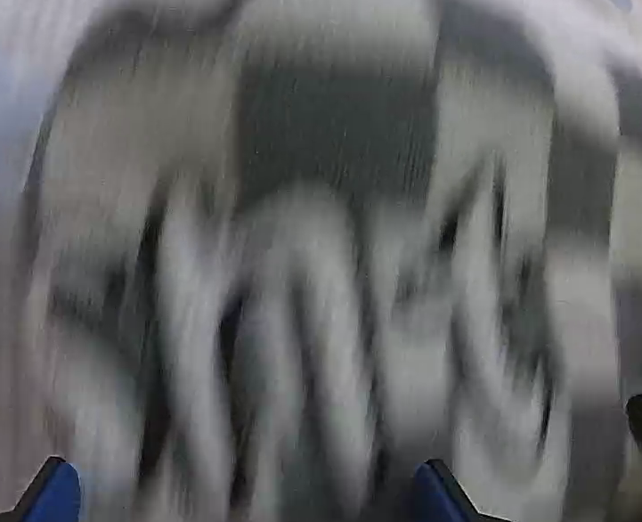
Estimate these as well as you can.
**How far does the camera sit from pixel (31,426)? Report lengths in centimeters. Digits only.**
14.9

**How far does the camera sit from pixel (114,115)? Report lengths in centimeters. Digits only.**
18.6

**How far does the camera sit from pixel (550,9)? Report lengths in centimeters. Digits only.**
36.6

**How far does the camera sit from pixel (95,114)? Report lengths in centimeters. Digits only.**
18.4

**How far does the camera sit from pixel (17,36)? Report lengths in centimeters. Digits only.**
19.7

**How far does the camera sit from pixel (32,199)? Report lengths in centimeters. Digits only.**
17.0

